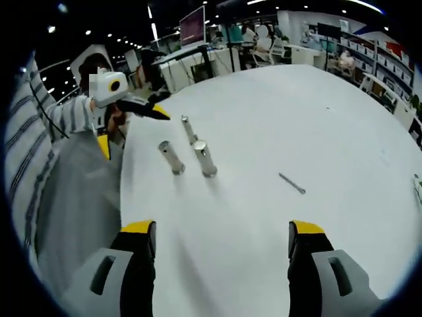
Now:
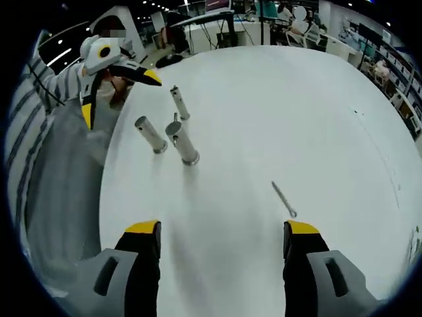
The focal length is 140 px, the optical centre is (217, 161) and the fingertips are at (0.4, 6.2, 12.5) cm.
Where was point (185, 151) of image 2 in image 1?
[207, 166]
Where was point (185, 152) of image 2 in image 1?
[208, 166]
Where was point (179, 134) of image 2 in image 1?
[205, 149]
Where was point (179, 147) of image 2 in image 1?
[204, 161]
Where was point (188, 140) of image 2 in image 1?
[209, 155]
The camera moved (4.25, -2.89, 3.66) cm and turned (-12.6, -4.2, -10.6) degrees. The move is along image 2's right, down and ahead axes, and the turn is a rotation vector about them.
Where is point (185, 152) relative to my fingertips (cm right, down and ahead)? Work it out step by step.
In image 1: (208, 166)
Lens distortion: small
With the camera's turn undone = (208, 166) rotated by (12.6, 4.2, 10.6) degrees = (220, 134)
Shift in x = 220 - 185 = 35 px
Pixels from centre = 220 - 217 = 3 px
Depth = (focal length * move right - pixels from centre * move ahead) / shift = (140 * 4.25 - 3 * 3.66) / 35 = (595 - 10.98) / 35 = 584.02 / 35 = 16.7 cm
Right of the camera = (x - centre x) * depth / focal length = (185 - 217) * 16.7 / 140 = -3.8 cm
Down from the camera = (y - centre y) * depth / focal length = (152 - 161) * 16.7 / 140 = -1.1 cm
From the fingertips = (right, down, depth) - fingertips = (-3.8, -1.1, 16.7) - (0.4, 6.2, 12.5) = (-4.2, -7.3, 4.2) cm
If I closed now, would that point be between the fingertips? no
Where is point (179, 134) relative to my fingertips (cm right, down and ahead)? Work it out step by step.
In image 1: (205, 149)
Lens distortion: small
With the camera's turn undone = (205, 149) rotated by (12.6, 4.2, 10.6) degrees = (220, 116)
Shift in x = 220 - 179 = 41 px
Pixels from centre = 220 - 217 = 3 px
Depth = (focal length * move right - pixels from centre * move ahead) / shift = (140 * 4.25 - 3 * 3.66) / 41 = (595 - 10.98) / 41 = 584.02 / 41 = 14.2 cm
Right of the camera ~ -4.0 cm
Down from the camera ~ -2.8 cm
From the fingertips = (right, down, depth) - fingertips = (-4.0, -2.8, 14.2) - (0.4, 6.2, 12.5) = (-4.4, -9.0, 1.7) cm
If I closed now, would that point be between the fingertips? no
